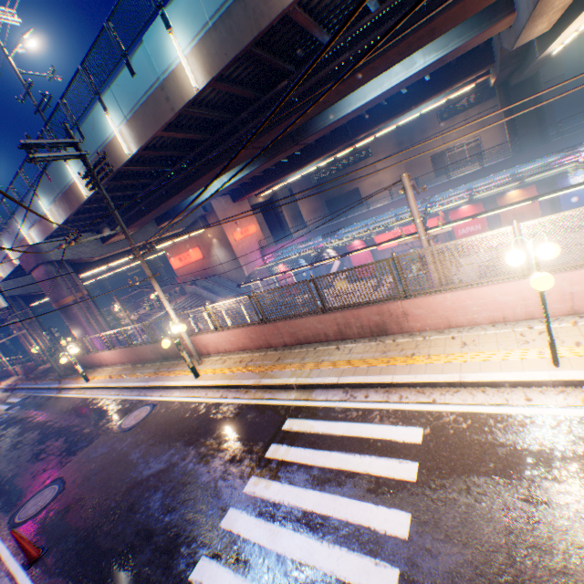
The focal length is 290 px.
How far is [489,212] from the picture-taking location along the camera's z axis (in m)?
13.8

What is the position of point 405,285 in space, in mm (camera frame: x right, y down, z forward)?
(2907, -175, 7473)

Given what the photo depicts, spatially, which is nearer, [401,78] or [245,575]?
[245,575]

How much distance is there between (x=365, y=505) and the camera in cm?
453

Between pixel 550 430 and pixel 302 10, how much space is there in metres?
12.2

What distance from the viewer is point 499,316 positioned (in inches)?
266

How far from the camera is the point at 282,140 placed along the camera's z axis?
18.8 metres

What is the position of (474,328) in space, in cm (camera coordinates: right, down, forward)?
(442, 87, 706)

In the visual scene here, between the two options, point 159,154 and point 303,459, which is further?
point 159,154

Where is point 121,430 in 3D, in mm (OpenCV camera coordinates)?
(-6010, 4882, 10312)

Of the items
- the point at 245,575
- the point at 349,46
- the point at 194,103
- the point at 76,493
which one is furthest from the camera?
the point at 194,103

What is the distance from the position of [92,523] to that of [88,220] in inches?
793

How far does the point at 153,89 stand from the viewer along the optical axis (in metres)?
11.2

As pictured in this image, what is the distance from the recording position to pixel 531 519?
11.7ft

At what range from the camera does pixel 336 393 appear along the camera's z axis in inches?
287

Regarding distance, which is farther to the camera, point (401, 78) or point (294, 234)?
point (294, 234)

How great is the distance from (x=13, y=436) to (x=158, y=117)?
16823 mm

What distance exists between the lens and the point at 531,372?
17.3 feet

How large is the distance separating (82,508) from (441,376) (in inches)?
360

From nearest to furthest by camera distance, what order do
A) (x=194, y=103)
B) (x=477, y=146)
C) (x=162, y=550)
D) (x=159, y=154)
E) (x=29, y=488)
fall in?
(x=162, y=550) < (x=29, y=488) < (x=194, y=103) < (x=159, y=154) < (x=477, y=146)

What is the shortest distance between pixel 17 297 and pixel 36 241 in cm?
1303

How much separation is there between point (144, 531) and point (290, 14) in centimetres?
1340

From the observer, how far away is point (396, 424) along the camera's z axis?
5.70 meters
